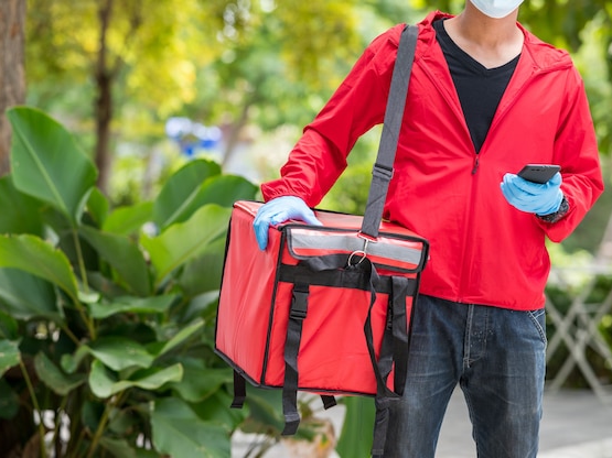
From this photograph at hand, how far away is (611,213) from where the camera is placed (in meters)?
61.6

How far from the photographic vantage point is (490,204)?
3991 mm

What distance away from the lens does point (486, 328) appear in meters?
4.05

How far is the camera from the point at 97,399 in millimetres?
6720

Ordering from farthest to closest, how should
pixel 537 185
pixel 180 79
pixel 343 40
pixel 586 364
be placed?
pixel 180 79 > pixel 343 40 > pixel 586 364 > pixel 537 185

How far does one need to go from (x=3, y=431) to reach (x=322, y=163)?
336cm

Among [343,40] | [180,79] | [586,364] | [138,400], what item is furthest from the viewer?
[180,79]

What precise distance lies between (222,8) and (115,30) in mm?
3478

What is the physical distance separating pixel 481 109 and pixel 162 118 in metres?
42.9

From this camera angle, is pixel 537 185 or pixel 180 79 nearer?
pixel 537 185

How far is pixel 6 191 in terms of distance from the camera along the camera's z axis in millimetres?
7079

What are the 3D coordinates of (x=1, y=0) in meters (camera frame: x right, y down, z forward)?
(-1.34, -1.01, 7.94)

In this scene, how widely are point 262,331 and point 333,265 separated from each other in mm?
208

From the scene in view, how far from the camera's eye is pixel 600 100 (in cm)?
3271

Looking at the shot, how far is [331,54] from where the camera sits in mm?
19680

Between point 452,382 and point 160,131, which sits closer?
point 452,382

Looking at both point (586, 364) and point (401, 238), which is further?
point (586, 364)

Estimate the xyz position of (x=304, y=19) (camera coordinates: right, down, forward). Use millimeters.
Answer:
(-12, -2194, 18817)

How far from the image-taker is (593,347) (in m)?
15.7

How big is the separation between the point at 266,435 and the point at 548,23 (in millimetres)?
5500

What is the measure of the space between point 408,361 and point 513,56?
30.1 inches

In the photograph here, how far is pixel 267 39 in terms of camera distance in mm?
35209

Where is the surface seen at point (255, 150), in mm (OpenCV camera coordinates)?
(-1640, -2550, 58278)
